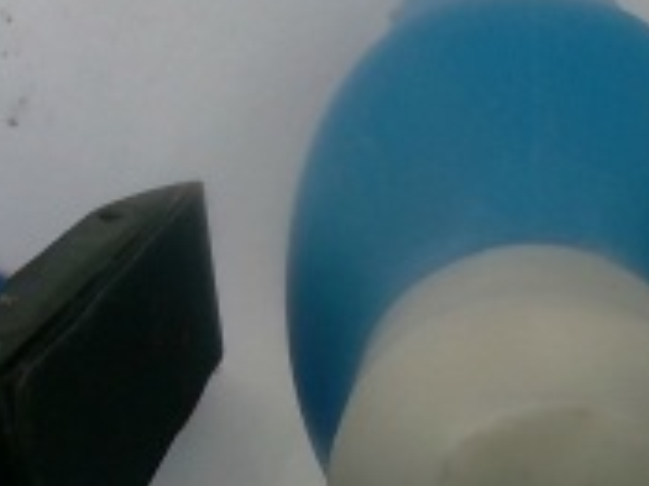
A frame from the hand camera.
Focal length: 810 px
**Please report the distance between the lens and the spot at pixel (235,469). Roughly is fine.**
about 31 centimeters

**the depth at the bottle at pixel (528,150)? Roughly is fine.**
about 7 centimeters

**Report the depth value at the spot at pixel (109,50). Roughly is fine.**
about 26 centimeters

